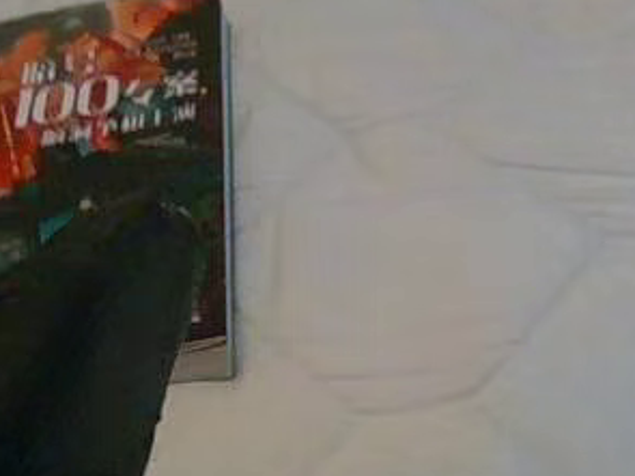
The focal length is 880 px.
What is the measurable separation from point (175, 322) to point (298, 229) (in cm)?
25.0

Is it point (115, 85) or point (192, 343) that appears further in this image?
point (115, 85)

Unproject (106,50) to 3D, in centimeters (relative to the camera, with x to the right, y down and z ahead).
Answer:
(-9.7, -8.7, 41.7)

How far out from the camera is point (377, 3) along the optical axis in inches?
17.44

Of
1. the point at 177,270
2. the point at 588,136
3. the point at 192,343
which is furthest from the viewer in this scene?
the point at 588,136

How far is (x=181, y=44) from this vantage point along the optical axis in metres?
0.411

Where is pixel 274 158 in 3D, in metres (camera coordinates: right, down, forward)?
(-0.018, -0.034, 0.376)

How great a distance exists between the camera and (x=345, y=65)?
41.1cm

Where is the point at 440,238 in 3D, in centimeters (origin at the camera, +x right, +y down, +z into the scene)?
(4.7, 0.0, 33.3)

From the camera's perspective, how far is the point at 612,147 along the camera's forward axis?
13.89 inches

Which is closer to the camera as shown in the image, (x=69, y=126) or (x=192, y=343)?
(x=192, y=343)

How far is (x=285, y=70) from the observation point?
1.365 ft

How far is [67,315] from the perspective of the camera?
0.074 m

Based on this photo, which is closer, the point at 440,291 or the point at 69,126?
the point at 440,291

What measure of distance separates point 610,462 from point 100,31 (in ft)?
0.977

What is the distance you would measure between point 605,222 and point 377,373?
0.347ft

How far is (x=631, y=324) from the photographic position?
29.9 centimetres

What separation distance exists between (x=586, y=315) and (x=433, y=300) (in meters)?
0.054

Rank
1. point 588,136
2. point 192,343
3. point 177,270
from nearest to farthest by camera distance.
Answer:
point 177,270, point 192,343, point 588,136

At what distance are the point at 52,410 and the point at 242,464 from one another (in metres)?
0.231

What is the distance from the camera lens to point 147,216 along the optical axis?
95 millimetres

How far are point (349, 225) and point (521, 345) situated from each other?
83 mm

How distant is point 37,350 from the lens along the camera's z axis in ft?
0.229
